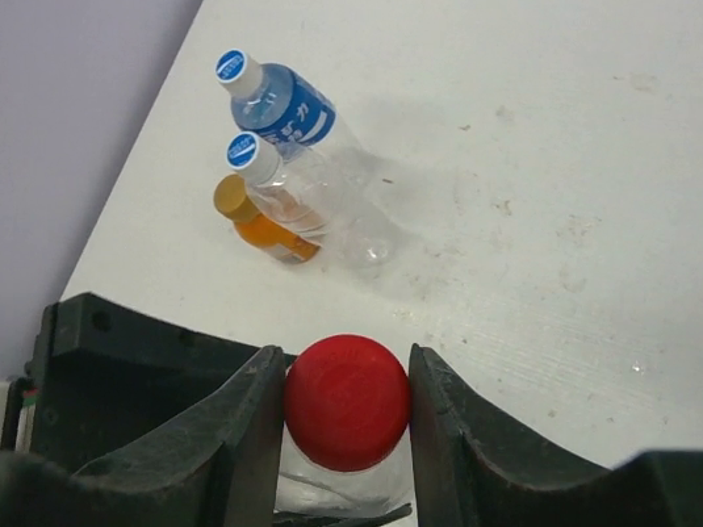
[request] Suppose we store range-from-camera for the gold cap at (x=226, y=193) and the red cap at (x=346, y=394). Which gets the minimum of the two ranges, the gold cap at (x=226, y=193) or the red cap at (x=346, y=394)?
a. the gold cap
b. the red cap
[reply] b
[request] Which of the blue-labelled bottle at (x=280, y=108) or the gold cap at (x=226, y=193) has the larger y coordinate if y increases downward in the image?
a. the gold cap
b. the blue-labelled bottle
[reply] a
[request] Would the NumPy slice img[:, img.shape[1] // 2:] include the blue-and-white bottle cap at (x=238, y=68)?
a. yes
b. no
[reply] b
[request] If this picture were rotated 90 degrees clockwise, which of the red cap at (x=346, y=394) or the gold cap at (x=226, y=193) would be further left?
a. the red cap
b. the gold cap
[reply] a
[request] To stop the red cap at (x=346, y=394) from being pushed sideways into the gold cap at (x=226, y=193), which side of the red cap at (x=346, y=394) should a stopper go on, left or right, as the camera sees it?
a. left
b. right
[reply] a
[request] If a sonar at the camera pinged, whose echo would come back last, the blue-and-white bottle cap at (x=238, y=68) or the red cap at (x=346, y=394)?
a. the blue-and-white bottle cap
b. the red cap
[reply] a
